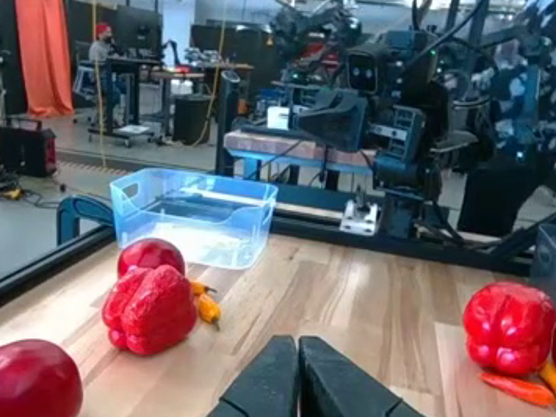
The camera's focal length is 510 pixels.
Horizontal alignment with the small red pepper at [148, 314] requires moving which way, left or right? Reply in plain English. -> I'd say left.
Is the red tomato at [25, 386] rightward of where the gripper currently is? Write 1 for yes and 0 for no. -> 0
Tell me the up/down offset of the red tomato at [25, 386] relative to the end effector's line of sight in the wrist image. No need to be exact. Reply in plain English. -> Go 107 mm down.
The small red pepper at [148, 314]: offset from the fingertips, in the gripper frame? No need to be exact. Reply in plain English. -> It's 97 mm left, 115 mm down and 279 mm forward in the gripper's frame.
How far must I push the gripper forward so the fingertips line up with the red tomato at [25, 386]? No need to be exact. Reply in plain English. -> Approximately 159 mm.
